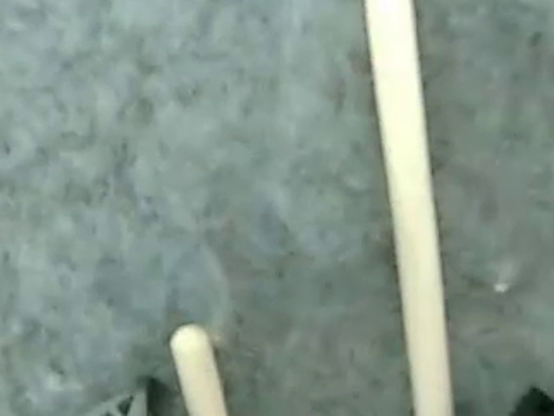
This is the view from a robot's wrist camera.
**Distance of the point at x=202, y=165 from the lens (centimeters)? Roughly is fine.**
11 cm.

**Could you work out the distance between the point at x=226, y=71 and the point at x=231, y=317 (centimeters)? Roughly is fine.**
3 cm.

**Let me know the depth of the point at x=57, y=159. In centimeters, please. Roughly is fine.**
10 cm.

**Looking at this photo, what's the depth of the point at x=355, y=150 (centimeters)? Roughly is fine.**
11 cm.

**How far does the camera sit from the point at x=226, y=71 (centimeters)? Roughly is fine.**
10 cm.

